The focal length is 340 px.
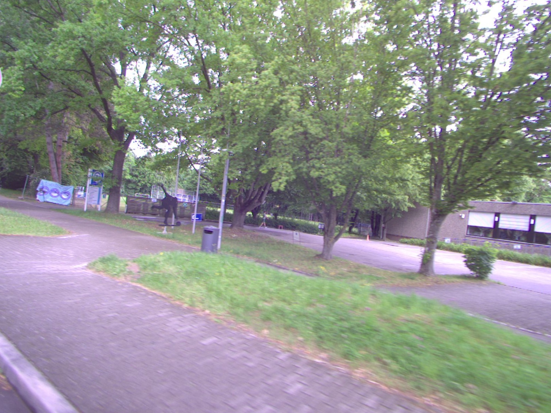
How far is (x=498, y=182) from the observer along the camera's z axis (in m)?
11.4

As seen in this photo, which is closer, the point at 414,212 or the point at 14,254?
the point at 14,254

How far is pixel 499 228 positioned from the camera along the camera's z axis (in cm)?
2746

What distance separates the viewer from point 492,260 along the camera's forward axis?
13688mm

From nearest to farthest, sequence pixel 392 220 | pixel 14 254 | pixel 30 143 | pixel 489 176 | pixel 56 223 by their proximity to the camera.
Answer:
pixel 14 254 → pixel 489 176 → pixel 56 223 → pixel 30 143 → pixel 392 220

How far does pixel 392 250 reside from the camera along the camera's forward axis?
24.1 m

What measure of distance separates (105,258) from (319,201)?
8.17 metres

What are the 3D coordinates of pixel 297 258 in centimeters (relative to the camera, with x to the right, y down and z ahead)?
(95, 212, 1417)

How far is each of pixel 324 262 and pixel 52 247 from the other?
9.23m

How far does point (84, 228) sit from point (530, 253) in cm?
2986

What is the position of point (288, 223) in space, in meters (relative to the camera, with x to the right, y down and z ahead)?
(1.64, 1.97, 40.81)

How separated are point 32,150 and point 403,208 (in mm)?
33042

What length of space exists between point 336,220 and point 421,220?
921 inches

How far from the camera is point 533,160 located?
32.2 ft

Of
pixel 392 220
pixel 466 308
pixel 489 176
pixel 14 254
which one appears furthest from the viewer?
pixel 392 220

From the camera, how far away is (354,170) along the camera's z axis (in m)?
13.2

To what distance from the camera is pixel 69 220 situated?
18057mm

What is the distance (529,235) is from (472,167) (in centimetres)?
1953

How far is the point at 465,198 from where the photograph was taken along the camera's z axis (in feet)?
38.5

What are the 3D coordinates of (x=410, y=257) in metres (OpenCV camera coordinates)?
(8.56, 3.09, 21.16)

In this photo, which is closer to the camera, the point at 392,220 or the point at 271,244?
the point at 271,244

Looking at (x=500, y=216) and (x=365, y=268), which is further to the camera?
(x=500, y=216)

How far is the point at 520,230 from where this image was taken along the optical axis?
26.5 meters
